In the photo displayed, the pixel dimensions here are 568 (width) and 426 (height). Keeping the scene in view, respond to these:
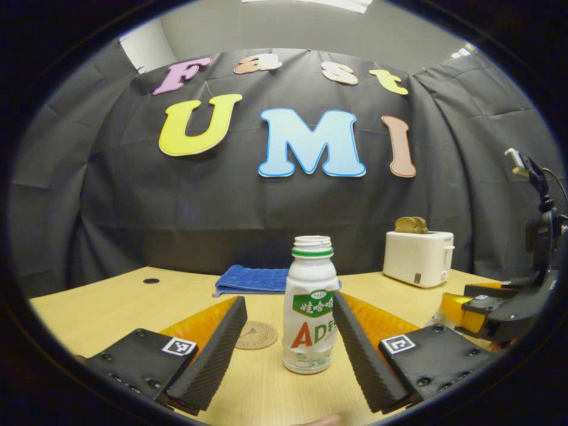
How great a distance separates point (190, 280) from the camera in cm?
54.1

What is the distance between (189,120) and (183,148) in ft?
0.511

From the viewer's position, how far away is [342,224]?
610mm

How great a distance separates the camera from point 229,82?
0.635m

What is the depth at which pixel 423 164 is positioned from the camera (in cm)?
63.6

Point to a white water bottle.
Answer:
(311,307)

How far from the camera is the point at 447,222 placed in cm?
61.9

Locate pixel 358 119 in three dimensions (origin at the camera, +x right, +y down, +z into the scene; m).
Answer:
(0.298, -0.429, 0.636)

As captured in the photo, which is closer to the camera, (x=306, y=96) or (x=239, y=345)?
(x=239, y=345)

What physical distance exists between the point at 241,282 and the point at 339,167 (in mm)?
521

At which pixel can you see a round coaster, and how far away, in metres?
[257, 335], 0.269 metres

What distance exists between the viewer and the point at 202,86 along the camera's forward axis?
63.1cm

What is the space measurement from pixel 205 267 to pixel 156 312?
306 millimetres

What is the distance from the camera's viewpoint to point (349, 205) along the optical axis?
0.612 metres

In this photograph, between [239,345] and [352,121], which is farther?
[352,121]

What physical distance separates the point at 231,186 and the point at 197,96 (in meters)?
0.539

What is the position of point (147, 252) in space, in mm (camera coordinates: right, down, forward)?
(-542, 176, 593)

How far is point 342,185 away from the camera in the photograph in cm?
61.4

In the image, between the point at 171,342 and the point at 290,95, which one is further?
the point at 290,95
